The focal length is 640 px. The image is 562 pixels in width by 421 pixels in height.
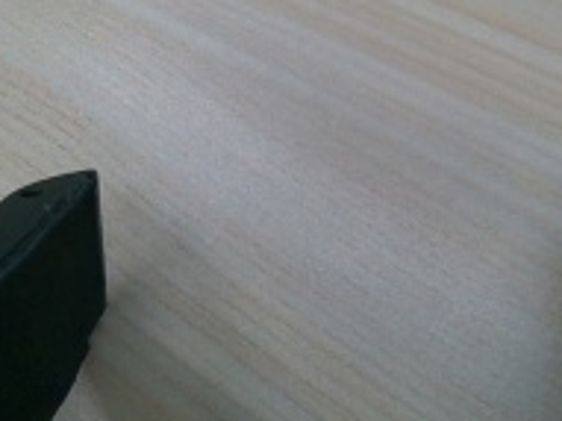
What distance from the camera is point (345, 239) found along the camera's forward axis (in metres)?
0.109

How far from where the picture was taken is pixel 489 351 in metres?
0.101

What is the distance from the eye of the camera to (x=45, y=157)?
0.386 feet

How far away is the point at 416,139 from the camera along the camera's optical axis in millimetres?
117

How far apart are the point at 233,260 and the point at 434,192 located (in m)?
0.037

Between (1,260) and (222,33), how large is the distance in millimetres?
78

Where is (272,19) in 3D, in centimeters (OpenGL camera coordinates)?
(-0.2, 4.0, -12.9)

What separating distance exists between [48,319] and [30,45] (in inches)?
3.01

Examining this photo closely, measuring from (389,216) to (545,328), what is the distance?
0.031 m

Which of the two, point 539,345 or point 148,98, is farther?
point 148,98

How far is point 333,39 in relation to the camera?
0.127 meters

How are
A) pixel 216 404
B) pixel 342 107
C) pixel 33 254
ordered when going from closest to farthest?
pixel 33 254
pixel 216 404
pixel 342 107

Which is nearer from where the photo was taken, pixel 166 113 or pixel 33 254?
pixel 33 254

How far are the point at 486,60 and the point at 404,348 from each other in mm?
60

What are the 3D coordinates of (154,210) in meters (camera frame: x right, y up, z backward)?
(-0.022, 0.000, -0.113)

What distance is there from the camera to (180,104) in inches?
4.79

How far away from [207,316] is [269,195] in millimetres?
23

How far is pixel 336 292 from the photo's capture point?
4.16 inches

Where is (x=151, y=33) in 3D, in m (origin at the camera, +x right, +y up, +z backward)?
(-0.026, 0.036, -0.129)

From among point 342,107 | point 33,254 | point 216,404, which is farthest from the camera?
point 342,107

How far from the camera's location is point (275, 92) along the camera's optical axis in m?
0.122

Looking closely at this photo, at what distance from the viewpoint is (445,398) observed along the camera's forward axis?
98 mm
